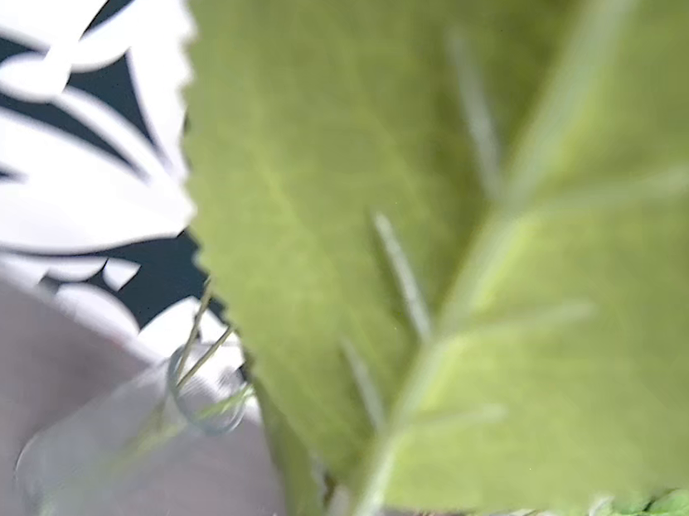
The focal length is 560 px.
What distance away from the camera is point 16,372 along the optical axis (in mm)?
486

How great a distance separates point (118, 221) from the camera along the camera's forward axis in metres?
0.546

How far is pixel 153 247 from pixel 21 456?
22.1 centimetres

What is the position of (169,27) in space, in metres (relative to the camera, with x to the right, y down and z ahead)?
(-0.136, -0.165, 0.436)

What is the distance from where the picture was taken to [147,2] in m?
0.423

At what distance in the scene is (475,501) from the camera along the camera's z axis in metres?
0.077

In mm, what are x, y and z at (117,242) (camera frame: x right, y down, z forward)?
(-234, -14, 562)

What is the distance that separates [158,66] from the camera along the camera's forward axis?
454 mm

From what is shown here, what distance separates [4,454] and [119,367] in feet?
0.505

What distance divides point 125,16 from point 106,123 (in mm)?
92

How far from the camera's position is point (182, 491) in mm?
566

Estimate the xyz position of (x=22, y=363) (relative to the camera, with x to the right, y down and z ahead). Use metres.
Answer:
(-0.301, 0.092, 0.497)

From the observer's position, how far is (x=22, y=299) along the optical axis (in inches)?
20.91

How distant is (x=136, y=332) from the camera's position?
63.6 cm

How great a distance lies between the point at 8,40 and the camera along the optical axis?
430 millimetres
